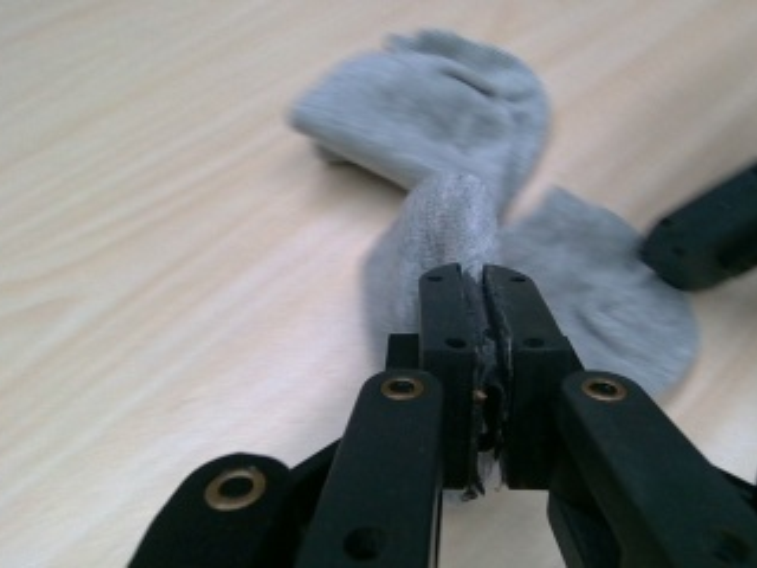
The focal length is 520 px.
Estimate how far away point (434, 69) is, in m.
0.182
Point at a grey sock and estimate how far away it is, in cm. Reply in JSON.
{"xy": [426, 107], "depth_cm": 17.4}
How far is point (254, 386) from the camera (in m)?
0.151
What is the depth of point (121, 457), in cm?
14.1
